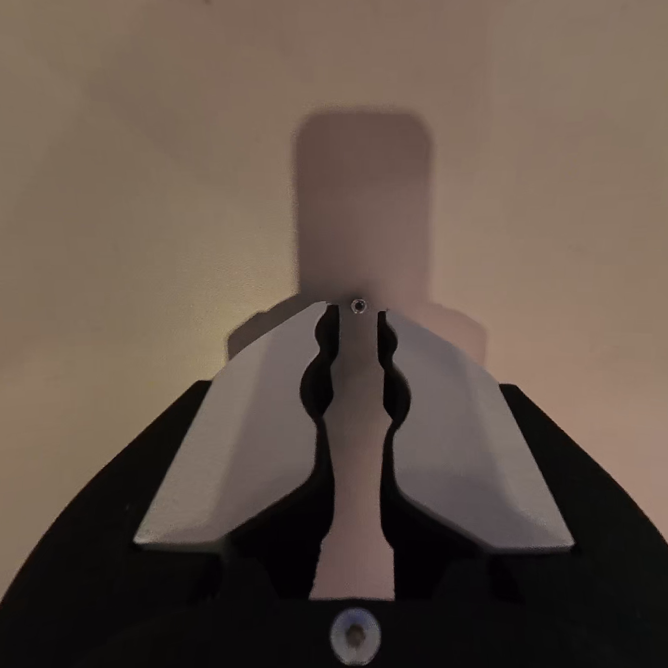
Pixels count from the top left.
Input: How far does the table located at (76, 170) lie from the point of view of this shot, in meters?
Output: 0.142m
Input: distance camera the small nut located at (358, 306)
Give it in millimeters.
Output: 155mm
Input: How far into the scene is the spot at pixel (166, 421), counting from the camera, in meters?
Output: 0.084m
